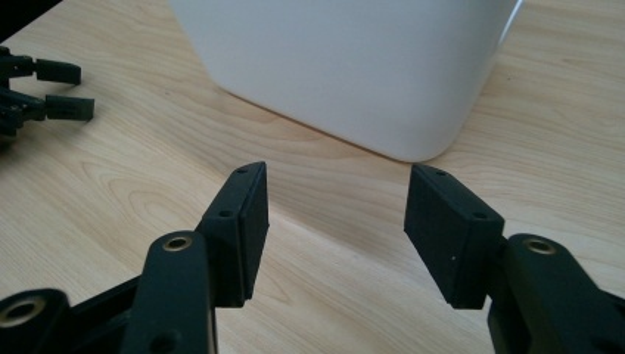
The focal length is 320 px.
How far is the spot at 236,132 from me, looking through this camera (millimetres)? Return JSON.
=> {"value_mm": 298}
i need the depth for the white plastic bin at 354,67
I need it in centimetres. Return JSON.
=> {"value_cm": 18.9}
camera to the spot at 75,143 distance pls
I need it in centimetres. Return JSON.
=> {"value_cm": 32.7}
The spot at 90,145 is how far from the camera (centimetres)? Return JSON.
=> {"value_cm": 32.2}
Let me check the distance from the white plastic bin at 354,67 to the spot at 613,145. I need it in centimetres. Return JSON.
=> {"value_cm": 20.4}
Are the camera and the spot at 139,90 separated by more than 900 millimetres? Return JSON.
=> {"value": false}
